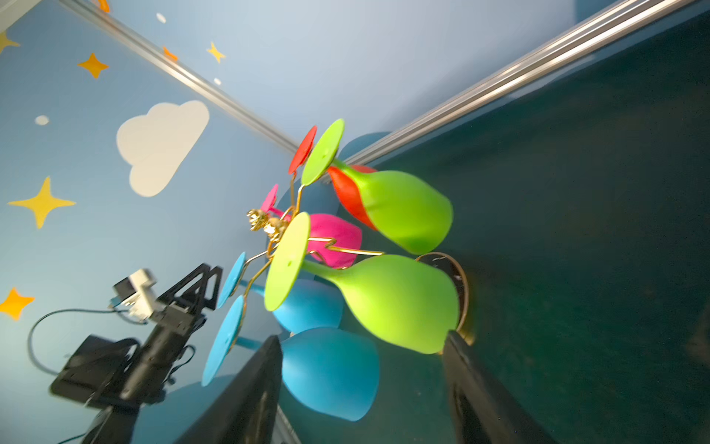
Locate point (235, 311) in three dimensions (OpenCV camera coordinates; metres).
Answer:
(-0.128, 0.107, 0.262)

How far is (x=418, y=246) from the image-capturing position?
0.317m

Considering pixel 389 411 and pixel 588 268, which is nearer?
pixel 588 268

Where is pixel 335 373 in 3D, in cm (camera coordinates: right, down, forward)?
(-2.2, 16.1, 25.1)

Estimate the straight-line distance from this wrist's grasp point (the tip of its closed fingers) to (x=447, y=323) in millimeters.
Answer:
180

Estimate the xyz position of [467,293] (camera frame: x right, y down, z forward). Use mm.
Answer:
(170, 129, 381)

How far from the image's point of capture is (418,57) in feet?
1.623

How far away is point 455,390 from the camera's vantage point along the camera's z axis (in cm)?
8.5

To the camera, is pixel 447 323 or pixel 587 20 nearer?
pixel 447 323

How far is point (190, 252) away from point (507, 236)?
796mm

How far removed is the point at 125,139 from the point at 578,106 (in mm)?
1015

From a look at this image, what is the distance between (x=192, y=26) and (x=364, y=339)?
0.754 metres

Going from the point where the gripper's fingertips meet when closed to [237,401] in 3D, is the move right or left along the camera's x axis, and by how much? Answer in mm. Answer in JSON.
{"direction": "left", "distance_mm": 30}

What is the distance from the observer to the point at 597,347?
258 millimetres

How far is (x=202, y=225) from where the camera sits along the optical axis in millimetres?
749

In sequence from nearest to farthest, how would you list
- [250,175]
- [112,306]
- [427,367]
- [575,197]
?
[575,197]
[427,367]
[112,306]
[250,175]

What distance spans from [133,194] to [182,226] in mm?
138

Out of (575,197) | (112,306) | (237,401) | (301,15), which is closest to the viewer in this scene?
(237,401)

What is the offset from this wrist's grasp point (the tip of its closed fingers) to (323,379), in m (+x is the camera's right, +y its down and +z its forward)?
(-0.032, 0.113, 0.153)

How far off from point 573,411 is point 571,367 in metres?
0.038

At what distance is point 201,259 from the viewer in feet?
2.415

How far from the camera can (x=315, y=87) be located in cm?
64.8

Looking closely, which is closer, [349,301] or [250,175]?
[349,301]

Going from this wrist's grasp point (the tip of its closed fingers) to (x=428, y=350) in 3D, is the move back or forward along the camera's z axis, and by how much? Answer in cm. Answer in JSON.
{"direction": "forward", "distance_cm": 15.0}

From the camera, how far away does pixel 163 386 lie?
0.409m

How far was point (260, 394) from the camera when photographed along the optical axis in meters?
0.077

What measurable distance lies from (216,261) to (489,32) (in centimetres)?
84.9
